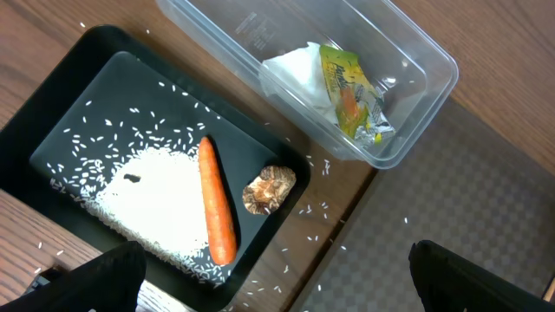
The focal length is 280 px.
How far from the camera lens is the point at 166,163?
316 millimetres

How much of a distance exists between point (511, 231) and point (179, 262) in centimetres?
41.6

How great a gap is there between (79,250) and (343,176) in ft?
1.007

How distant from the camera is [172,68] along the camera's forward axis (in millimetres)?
317

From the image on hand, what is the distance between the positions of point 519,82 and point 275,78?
14.34 inches

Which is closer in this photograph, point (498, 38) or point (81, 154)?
point (81, 154)

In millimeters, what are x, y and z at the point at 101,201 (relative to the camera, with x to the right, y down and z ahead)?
(-195, 49, 305)

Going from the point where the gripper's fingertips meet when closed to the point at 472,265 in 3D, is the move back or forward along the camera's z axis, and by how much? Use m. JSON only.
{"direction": "back", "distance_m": 0.022}

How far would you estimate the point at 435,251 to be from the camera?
0.275ft

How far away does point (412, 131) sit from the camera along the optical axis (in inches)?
10.10

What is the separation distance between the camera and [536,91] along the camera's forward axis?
38.8cm

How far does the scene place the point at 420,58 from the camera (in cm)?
28.2

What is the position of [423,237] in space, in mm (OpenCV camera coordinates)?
(179, 101, 347)

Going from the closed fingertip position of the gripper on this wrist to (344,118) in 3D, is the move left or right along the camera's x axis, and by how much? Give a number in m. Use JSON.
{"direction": "right", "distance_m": 0.062}

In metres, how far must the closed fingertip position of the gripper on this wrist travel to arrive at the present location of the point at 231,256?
0.217

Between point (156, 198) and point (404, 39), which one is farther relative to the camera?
point (156, 198)

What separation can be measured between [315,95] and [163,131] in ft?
0.579

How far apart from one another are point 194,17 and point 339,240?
0.918 ft

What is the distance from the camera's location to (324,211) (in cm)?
33.7

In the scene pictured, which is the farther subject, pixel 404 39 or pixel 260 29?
pixel 260 29

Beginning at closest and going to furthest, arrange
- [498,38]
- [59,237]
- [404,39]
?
1. [404,39]
2. [59,237]
3. [498,38]

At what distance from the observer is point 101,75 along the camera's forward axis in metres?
0.316

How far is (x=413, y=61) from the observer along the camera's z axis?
0.958 ft

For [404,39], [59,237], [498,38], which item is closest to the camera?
[404,39]

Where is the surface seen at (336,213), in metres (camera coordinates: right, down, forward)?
(0.068, 0.069, 0.338)

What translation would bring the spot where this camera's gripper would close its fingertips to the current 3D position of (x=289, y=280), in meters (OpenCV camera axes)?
(0.012, 0.110, 0.230)

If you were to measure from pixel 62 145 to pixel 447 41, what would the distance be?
0.491 m
